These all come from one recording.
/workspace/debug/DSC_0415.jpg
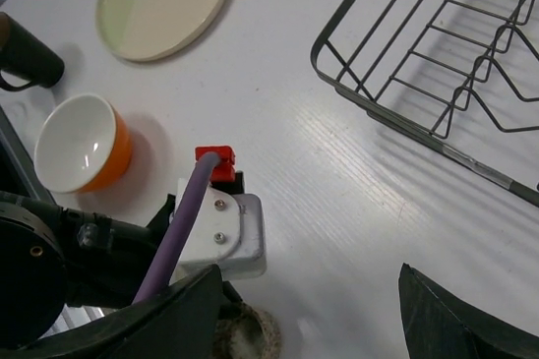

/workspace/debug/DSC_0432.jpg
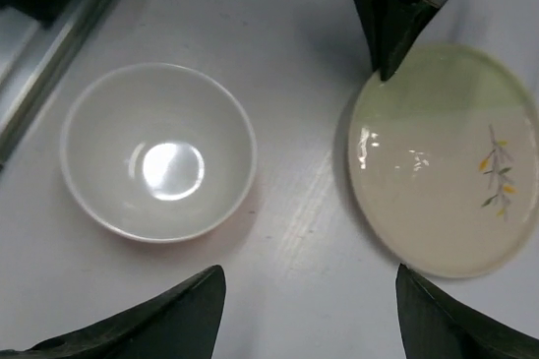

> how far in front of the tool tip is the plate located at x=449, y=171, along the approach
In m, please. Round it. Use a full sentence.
Measured along the approach axis, the fingertips are short of the plate located at x=449, y=171 by 0.19 m.
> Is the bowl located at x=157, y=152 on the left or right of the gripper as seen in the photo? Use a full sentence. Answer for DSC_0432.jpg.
The bowl located at x=157, y=152 lies to the gripper's left.
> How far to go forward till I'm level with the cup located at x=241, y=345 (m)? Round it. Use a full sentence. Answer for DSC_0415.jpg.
The remaining forward travel before the fingers are even with the cup located at x=241, y=345 is 0.06 m.
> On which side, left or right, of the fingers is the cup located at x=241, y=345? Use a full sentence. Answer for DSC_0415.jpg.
Relative to the gripper, the cup located at x=241, y=345 is on the left.
